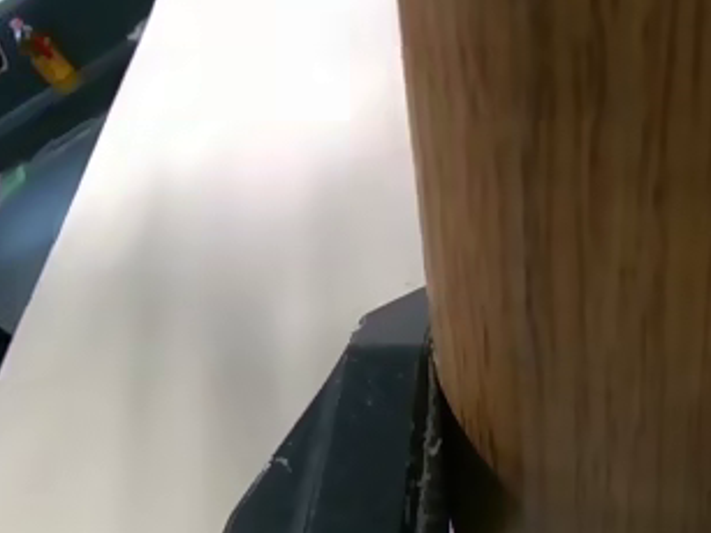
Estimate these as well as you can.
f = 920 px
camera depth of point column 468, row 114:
5.4 centimeters
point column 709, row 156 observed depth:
5.0 centimeters
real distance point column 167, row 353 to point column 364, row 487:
22.4 centimeters
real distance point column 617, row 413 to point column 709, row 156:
2.0 centimeters
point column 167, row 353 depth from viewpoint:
28.0 centimeters
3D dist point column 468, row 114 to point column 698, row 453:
2.9 centimeters
